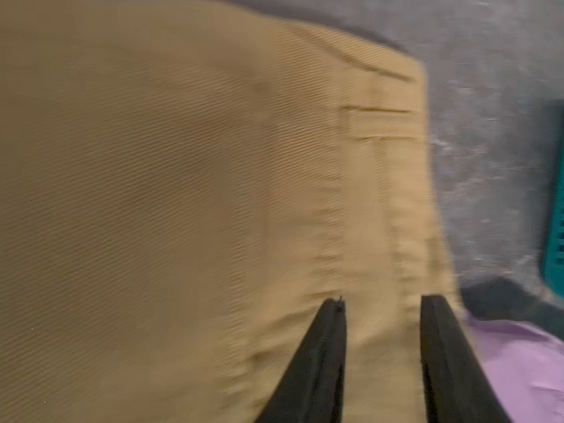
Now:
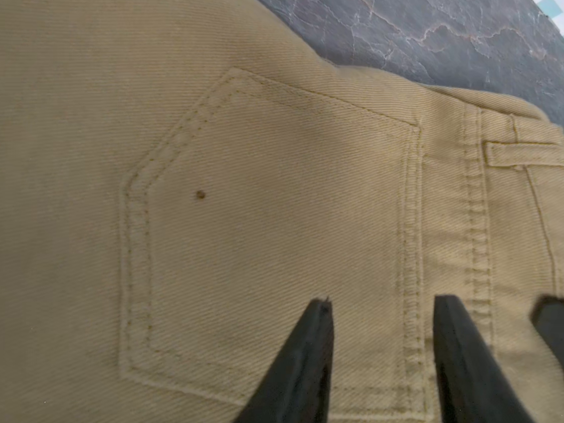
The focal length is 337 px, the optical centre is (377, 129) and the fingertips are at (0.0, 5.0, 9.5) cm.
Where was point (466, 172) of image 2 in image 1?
[324, 142]
